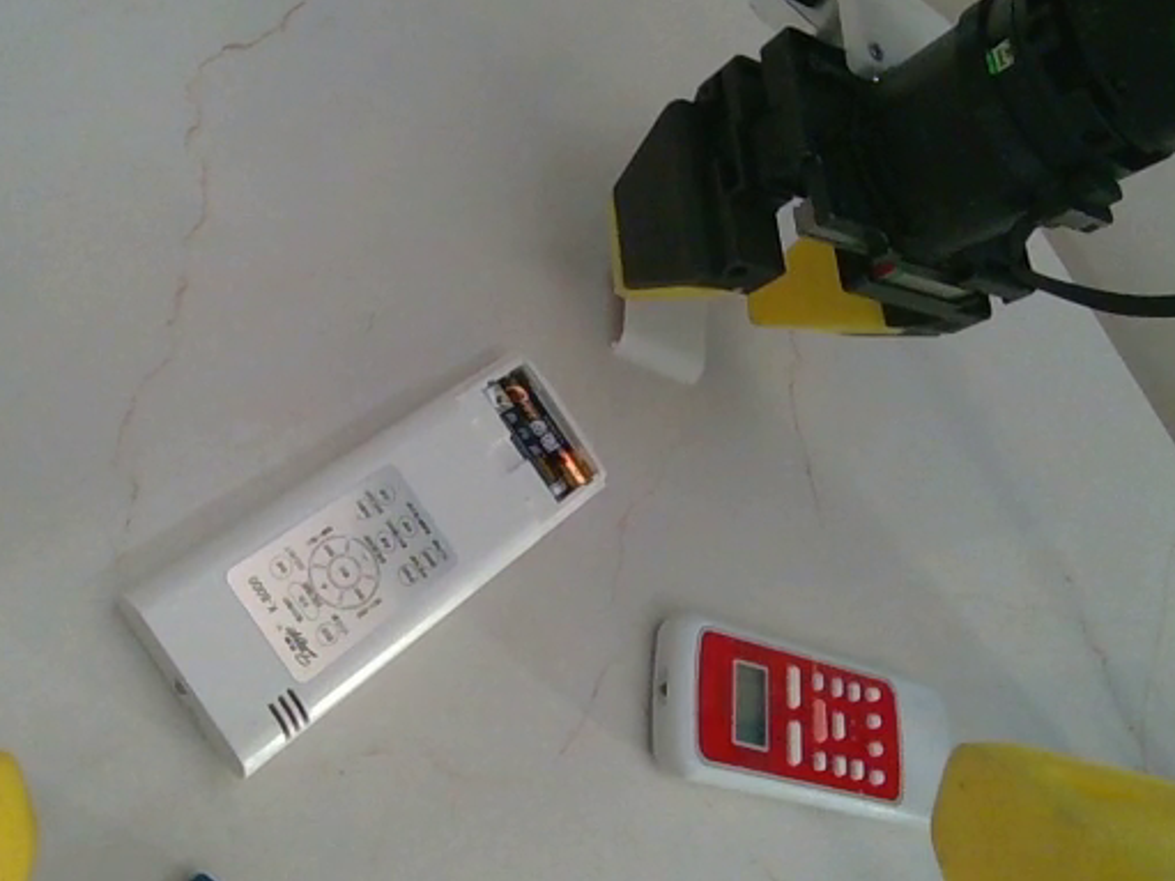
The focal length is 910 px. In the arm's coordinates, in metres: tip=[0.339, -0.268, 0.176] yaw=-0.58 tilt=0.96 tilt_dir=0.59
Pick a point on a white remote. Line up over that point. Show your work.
White remote: pixel (359, 596)
Going straight down, the gripper lands at: (172, 827)
Error right in the picture ≈ 0.040 m
Error up in the picture ≈ 0.058 m
Picture right, in the arm's axes = (cos(yaw), sin(yaw)) = (cos(-0.58), sin(-0.58)) = (0.836, -0.548)
Picture up, in the arm's axes = (-sin(yaw), cos(yaw)) = (0.548, 0.836)
Move = error right · picture right + error up · picture up = 0.040 · (0.836, -0.548) + 0.058 · (0.548, 0.836) = (0.065, 0.027) m
New position = tip + move = (0.339, -0.268) + (0.065, 0.027) = (0.404, -0.241) m
Distance to move = √(0.065² + 0.027²) = 0.070 m
Already lined up (within 0.02 m)? 0.070 ≥ 0.02, so no
